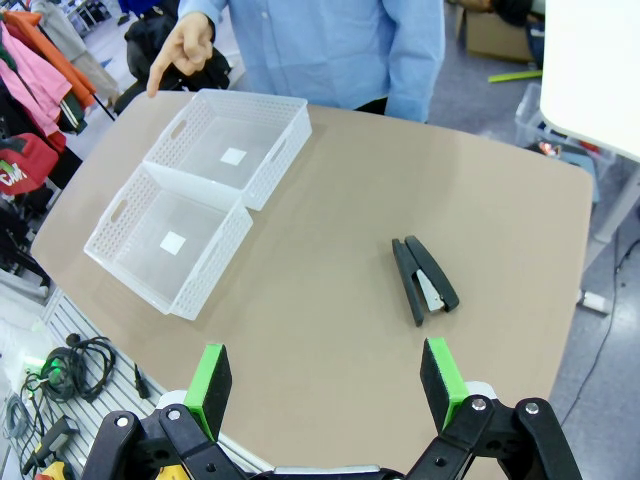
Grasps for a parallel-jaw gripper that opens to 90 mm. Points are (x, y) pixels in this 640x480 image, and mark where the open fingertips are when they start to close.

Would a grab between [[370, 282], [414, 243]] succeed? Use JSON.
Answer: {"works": false, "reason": "off_balance"}

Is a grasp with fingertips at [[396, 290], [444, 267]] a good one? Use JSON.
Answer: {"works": true}

